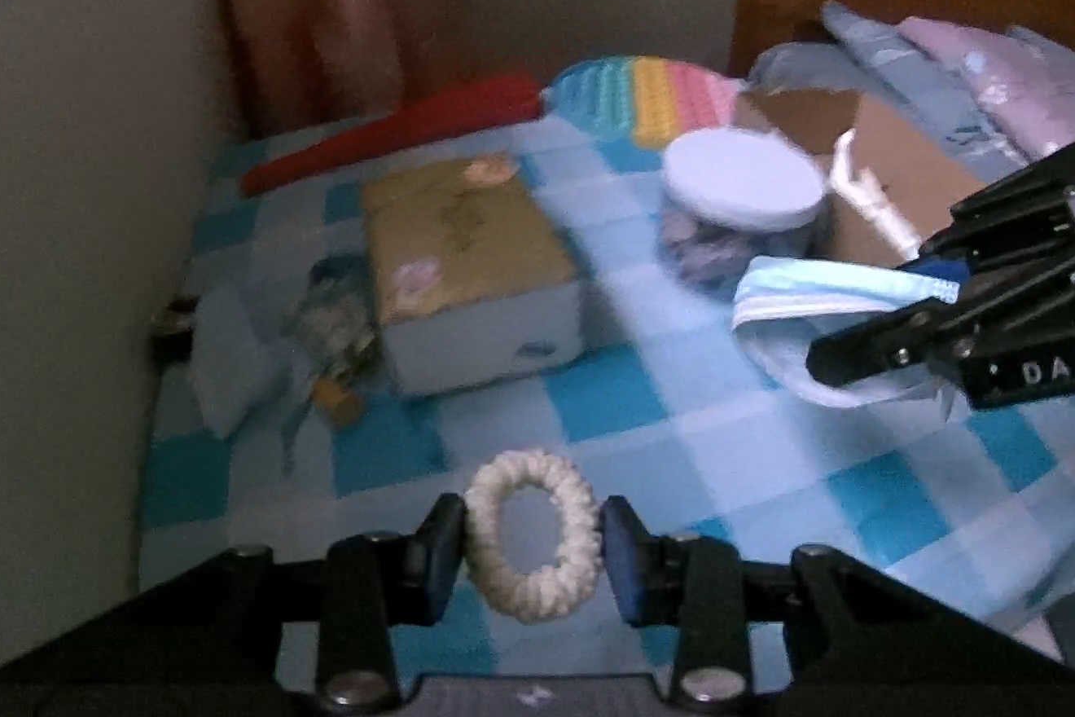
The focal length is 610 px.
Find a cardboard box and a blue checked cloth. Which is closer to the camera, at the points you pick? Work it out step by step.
Cardboard box: at (476, 279), depth ≈ 26.9 cm
Blue checked cloth: at (1000, 514), depth ≈ 23.5 cm
Depths: 23.5 < 26.9
Closer: blue checked cloth
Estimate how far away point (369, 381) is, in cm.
30.5
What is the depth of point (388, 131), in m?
0.474
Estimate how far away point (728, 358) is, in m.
0.314
